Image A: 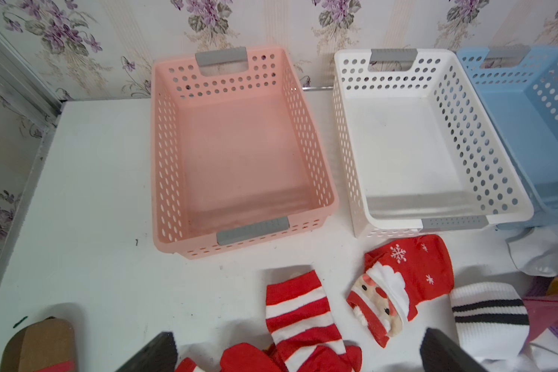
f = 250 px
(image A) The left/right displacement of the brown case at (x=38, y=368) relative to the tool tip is 10.4 in to the left.
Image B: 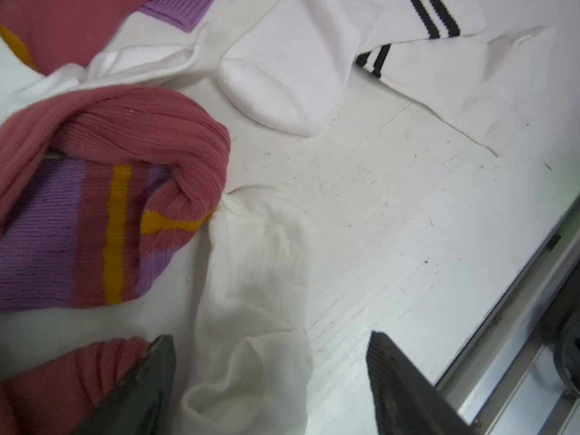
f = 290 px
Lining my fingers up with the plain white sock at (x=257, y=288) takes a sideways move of 0.3 in to the left.
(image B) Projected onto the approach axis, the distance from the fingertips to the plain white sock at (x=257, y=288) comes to 2.2 in.
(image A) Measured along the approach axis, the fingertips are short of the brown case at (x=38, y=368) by 3.7 in.
